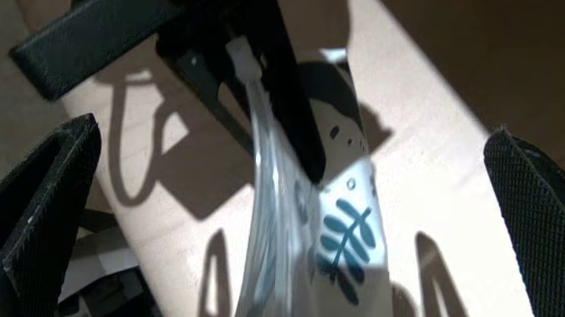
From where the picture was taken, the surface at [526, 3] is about 12in away.
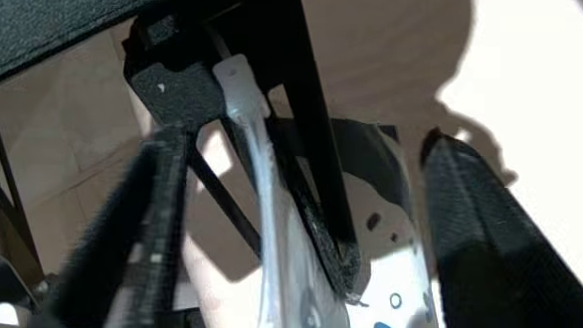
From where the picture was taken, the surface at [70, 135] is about 52in away.
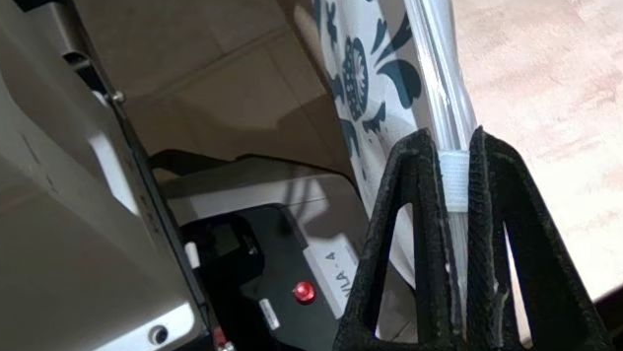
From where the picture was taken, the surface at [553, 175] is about 12in away.
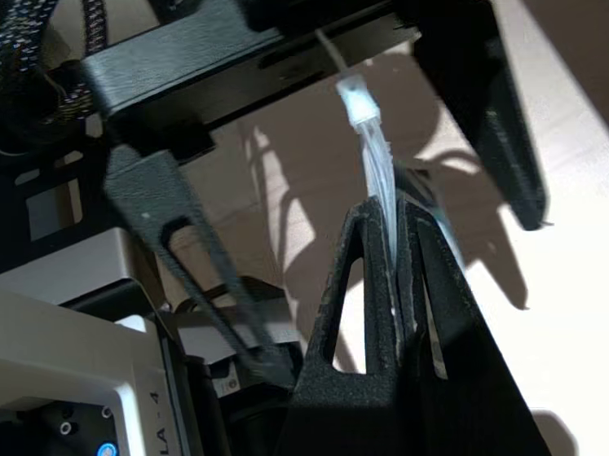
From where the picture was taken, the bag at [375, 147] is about 5in away.
